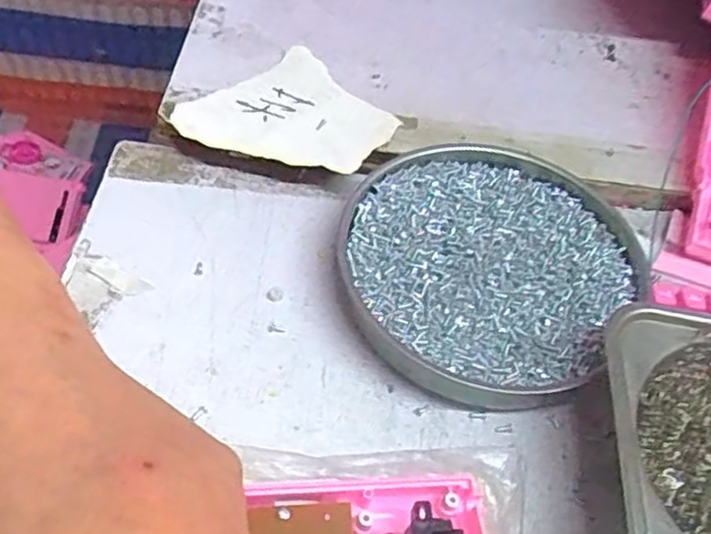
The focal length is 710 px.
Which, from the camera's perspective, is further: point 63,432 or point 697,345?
point 697,345

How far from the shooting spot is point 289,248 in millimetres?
338

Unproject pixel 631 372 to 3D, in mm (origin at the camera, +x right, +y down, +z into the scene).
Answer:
(103, 40, 267)

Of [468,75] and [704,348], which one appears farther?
[468,75]

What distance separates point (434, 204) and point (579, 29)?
213mm

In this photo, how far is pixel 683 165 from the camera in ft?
1.239

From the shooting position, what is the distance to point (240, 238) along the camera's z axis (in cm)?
33.9

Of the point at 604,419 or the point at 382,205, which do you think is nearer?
the point at 604,419

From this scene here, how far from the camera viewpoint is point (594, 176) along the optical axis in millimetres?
372

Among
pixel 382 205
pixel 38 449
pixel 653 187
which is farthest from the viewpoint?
pixel 653 187

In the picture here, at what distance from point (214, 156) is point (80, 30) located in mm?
970

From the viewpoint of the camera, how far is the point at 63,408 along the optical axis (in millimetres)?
169

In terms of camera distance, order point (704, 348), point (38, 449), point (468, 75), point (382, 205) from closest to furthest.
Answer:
1. point (38, 449)
2. point (704, 348)
3. point (382, 205)
4. point (468, 75)

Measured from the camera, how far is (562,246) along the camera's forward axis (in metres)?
0.337

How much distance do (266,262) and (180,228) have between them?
0.149 ft

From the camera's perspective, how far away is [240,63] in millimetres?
398

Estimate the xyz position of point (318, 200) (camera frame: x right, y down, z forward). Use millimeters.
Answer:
(-19, -33, 359)

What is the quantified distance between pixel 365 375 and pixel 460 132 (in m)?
0.155

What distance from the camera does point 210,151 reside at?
364 mm

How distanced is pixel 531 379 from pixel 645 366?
4.5 cm

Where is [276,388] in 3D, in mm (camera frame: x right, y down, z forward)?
(-32, 50, 292)

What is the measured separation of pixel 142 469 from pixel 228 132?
228 mm

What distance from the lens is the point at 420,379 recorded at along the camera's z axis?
0.296 metres
